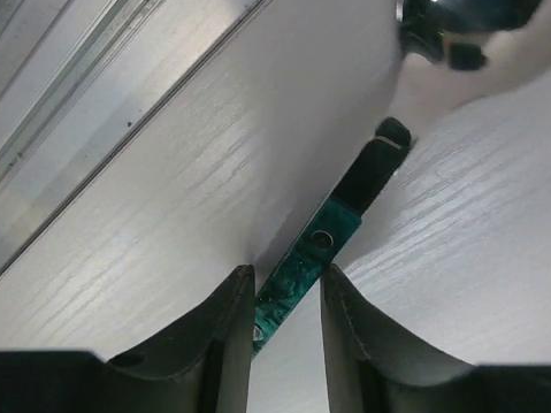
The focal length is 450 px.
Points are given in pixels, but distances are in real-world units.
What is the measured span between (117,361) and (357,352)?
4.0 cm

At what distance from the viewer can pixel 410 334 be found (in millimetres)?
88

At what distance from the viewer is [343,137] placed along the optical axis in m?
0.124

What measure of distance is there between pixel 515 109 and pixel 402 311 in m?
0.073

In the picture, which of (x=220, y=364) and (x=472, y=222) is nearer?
(x=220, y=364)

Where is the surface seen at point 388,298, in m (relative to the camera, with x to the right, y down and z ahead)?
(0.038, 0.031, 0.148)

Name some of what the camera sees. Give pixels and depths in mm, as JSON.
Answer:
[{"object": "green-handled knife", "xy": [307, 264], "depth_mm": 136}]

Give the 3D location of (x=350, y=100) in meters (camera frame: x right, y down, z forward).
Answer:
(0.020, -0.028, 0.119)

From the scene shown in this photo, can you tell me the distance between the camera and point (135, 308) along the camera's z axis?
0.548ft

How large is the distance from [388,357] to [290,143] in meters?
0.070

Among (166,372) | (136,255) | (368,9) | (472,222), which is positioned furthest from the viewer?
(136,255)

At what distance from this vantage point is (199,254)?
151 millimetres

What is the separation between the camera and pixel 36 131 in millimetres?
144

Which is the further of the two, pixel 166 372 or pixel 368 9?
pixel 368 9

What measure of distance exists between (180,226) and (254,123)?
44 millimetres

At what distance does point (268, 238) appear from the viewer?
144mm

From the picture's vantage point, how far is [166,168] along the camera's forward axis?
0.450 feet

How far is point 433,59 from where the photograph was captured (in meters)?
0.111
